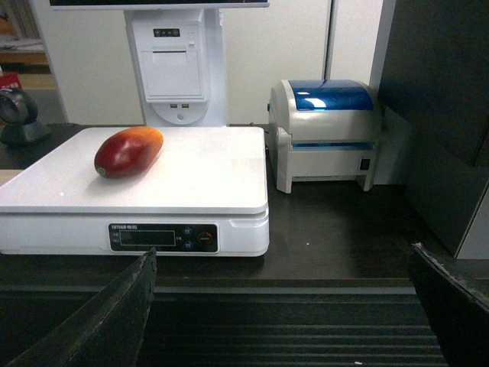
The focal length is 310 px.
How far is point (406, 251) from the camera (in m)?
0.419
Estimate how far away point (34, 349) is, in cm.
6.3
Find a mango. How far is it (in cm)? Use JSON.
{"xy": [127, 152], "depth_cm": 39.0}
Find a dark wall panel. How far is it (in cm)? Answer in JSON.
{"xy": [444, 115], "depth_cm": 32.4}
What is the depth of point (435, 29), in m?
0.338
